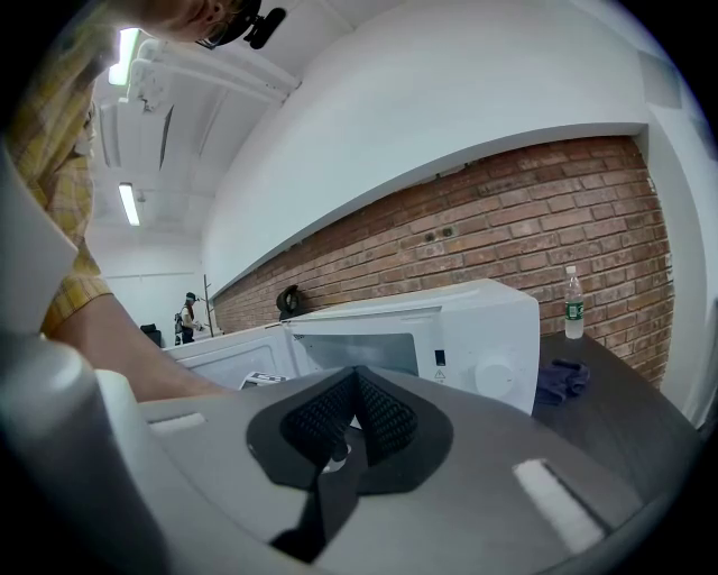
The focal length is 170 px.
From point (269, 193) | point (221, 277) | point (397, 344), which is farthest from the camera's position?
point (221, 277)

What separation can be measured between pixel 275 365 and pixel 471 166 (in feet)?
3.008

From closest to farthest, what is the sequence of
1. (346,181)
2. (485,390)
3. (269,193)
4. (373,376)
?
(373,376) < (485,390) < (346,181) < (269,193)

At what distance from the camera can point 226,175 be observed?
1889 millimetres

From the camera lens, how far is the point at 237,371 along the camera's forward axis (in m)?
0.275

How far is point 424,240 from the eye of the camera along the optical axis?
661 millimetres

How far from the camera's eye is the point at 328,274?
0.985 m

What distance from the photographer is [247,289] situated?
5.770ft

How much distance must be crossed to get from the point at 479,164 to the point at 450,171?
0.399ft

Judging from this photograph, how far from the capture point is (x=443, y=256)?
625 millimetres

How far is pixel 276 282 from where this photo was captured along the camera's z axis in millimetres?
1340

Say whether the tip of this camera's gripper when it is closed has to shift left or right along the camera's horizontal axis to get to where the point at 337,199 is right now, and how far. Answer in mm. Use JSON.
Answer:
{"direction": "left", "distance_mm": 97}

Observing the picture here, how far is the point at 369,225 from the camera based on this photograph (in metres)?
0.798

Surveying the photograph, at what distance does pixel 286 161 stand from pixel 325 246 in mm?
680

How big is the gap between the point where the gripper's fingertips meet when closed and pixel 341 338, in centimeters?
45.5

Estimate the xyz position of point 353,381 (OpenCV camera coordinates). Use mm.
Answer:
(-4, 62, 99)

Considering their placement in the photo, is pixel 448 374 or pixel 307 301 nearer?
pixel 448 374

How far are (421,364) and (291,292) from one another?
940mm

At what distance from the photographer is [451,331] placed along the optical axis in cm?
17.6

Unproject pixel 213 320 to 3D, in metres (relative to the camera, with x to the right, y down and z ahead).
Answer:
(-3.312, 0.824, 3.103)

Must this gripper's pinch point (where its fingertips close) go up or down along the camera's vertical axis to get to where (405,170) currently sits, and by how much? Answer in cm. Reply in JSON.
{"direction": "up", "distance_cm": 47.2}

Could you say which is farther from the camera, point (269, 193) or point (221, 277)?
point (221, 277)

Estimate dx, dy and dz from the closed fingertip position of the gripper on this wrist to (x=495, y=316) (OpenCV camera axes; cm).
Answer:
(13.8, -2.2, 3.0)

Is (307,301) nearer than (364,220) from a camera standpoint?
No

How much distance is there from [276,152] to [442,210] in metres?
1.275

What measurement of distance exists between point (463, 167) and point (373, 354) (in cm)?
79.6

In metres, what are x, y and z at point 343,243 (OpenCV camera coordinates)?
(-0.086, -0.223, 0.898)
